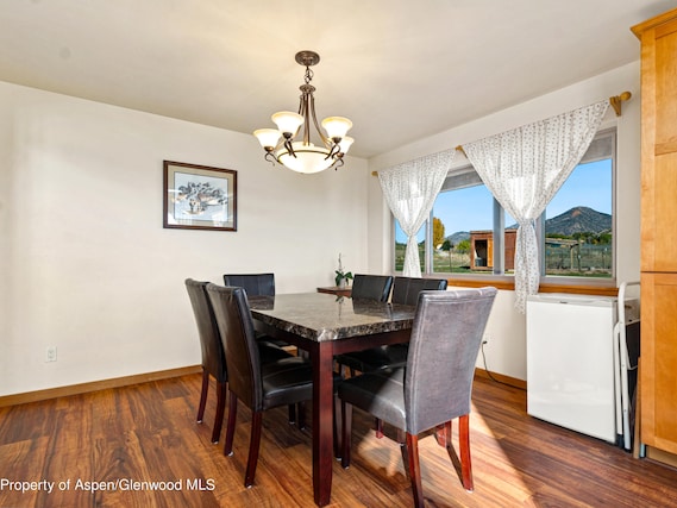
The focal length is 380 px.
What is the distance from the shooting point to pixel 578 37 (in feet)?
7.35

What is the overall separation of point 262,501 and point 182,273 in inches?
94.4

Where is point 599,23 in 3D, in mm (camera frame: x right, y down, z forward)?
(1449, -1284, 2111)

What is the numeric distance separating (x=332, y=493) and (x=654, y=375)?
1731 millimetres

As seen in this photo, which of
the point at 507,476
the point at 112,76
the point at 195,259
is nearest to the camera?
the point at 507,476

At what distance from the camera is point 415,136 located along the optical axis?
3.99 m

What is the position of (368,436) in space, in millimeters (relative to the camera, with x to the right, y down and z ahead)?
(179, 1098, 2266)

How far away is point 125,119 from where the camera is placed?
327cm

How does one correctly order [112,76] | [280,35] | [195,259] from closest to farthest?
[280,35] < [112,76] < [195,259]

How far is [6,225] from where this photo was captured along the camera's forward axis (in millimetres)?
2784

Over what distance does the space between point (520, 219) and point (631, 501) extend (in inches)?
77.4

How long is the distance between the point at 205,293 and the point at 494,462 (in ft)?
5.82

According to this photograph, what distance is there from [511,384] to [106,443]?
301cm

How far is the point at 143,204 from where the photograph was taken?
132 inches

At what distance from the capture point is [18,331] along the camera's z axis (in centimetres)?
281

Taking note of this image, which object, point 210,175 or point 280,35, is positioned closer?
point 280,35

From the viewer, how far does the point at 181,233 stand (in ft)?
11.7

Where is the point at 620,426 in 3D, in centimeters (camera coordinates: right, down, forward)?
(158, 96, 212)

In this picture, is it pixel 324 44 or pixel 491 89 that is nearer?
pixel 324 44

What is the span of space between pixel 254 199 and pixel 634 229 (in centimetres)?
325

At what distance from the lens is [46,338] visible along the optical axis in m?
2.92

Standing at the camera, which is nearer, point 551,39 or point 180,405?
point 551,39

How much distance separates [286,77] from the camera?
271cm
